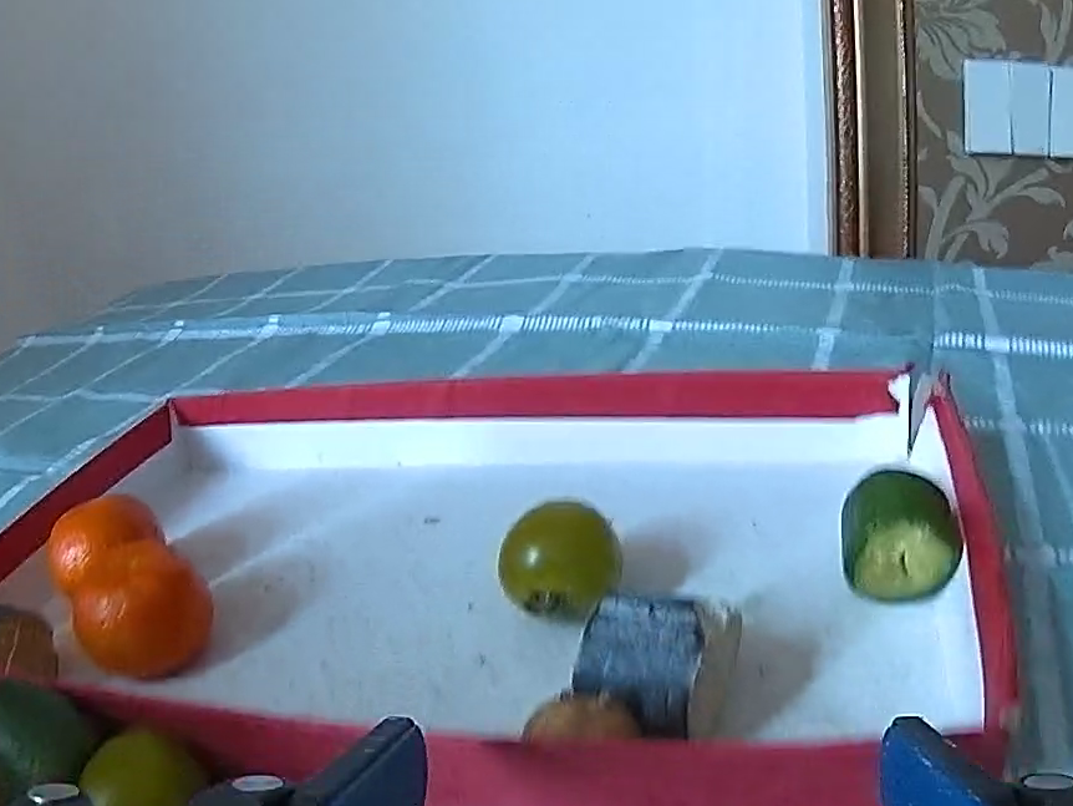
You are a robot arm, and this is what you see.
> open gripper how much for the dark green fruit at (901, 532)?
0.033 metres.
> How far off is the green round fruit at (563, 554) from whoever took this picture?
0.251 metres.
